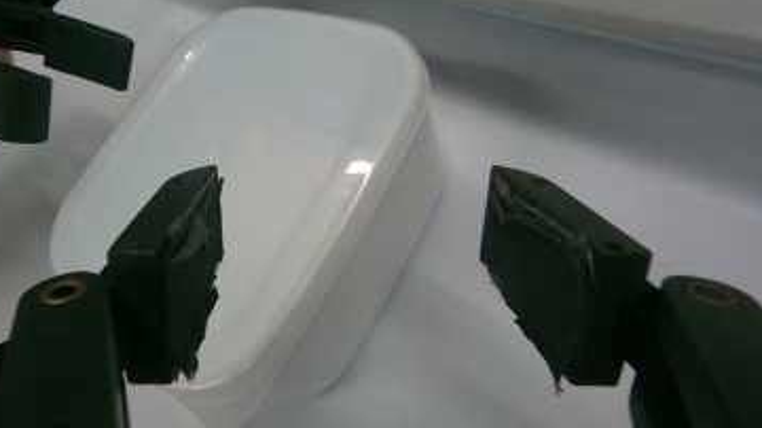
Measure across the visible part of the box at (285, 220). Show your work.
Physical span ≈ 12.5 cm
Opposite edges: (127, 110), (391, 294)
Span in pixels = √((391 - 127)² + (294 - 110)²) = 322 px
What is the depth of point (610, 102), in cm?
16.8
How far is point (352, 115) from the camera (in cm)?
13.6
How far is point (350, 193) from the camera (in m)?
0.12
